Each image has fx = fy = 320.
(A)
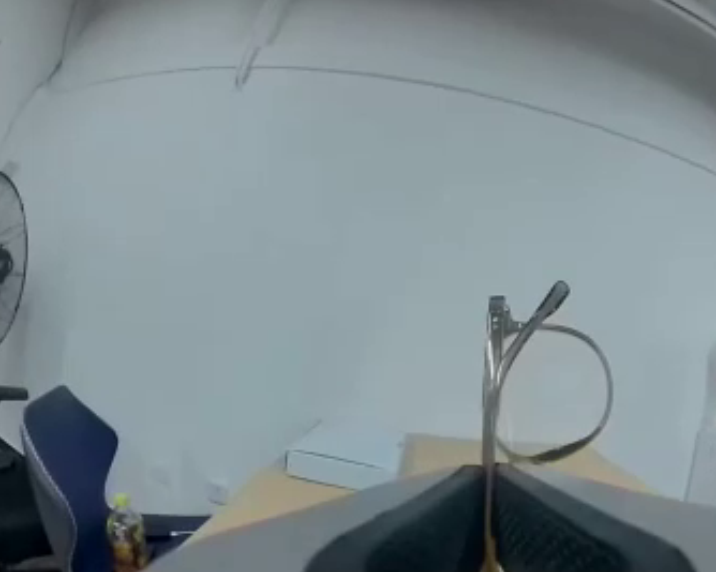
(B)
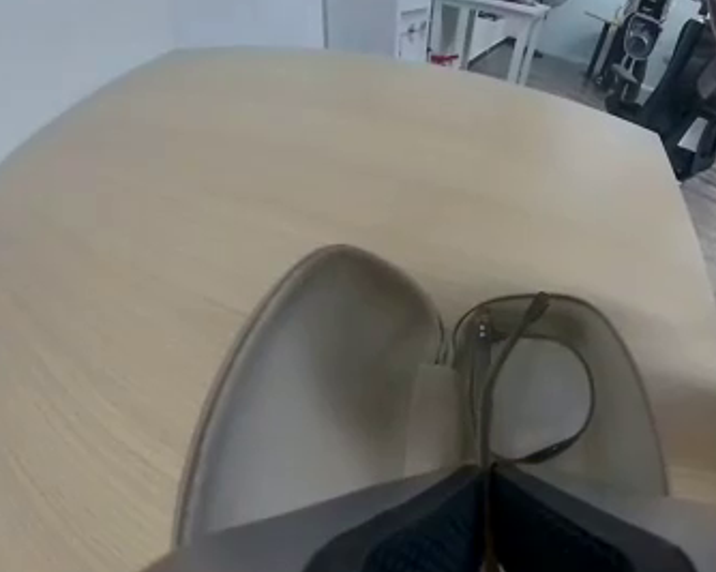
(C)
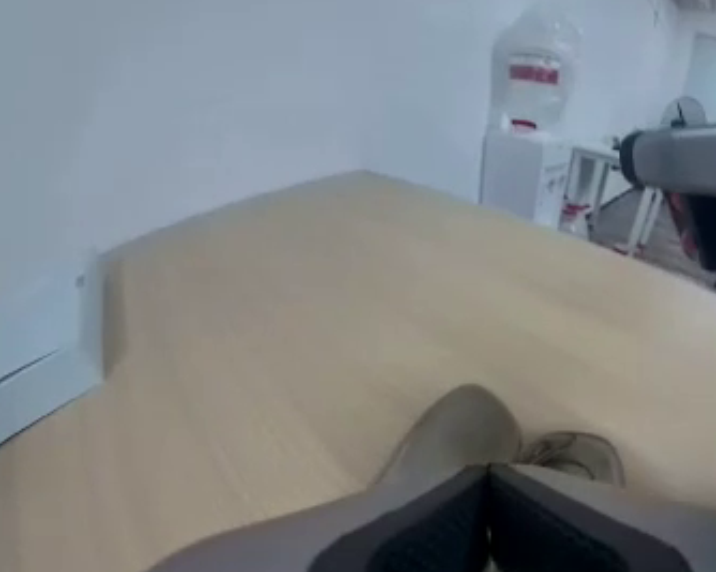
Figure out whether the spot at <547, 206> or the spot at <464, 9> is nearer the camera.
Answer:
In this photo, of the spot at <464, 9> and the spot at <547, 206>, the one closer to the camera is the spot at <464, 9>.
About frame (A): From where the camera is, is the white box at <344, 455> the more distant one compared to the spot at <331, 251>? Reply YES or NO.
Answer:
NO
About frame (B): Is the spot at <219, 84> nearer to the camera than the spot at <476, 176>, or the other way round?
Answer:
The nearer to the camera, of the spot at <476, 176> and the spot at <219, 84>, is the spot at <476, 176>.
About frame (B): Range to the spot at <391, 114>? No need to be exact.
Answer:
The camera sees the spot at <391, 114> at a depth of 32 cm.
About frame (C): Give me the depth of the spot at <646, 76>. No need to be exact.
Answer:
Looking through the camera, the spot at <646, 76> is about 200 cm away.
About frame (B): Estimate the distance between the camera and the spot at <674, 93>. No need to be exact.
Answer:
The range from the camera to the spot at <674, 93> is 59 cm.
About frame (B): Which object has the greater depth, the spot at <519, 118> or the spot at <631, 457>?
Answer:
Depth comparison of the spot at <519, 118> and the spot at <631, 457>: the farther is the spot at <519, 118>.
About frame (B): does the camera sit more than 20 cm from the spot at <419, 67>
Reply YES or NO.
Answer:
YES
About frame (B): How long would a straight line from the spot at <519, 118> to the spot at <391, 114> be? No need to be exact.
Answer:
As the crow flies, the spot at <519, 118> to the spot at <391, 114> is 14 cm.
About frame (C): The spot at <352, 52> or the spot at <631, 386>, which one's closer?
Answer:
Looking at the spot at <631, 386> and the spot at <352, 52>, what sits nearer the lens is the spot at <631, 386>.
